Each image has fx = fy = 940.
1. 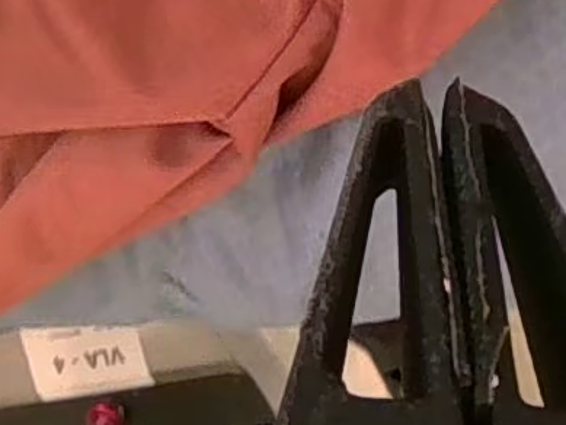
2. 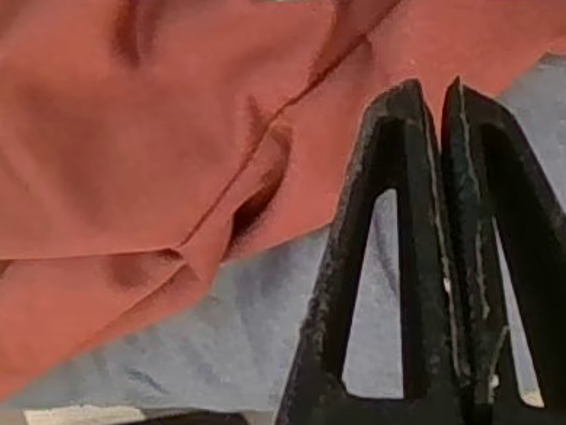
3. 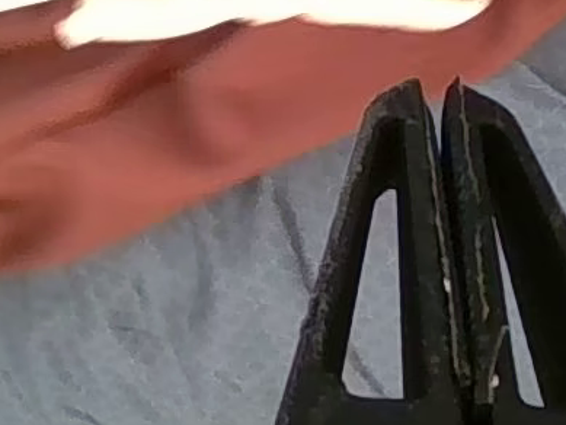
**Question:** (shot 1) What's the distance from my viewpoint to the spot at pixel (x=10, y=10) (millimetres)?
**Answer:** roughly 332 mm

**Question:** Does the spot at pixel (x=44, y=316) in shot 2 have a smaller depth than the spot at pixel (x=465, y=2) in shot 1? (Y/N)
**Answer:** N

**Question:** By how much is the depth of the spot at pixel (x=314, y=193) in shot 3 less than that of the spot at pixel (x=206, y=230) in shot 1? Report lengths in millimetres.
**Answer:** 69 mm

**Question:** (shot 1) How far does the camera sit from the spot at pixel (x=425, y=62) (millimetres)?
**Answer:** roughly 299 mm

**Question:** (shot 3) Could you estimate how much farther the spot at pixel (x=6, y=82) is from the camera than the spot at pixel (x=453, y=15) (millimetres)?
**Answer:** roughly 45 mm

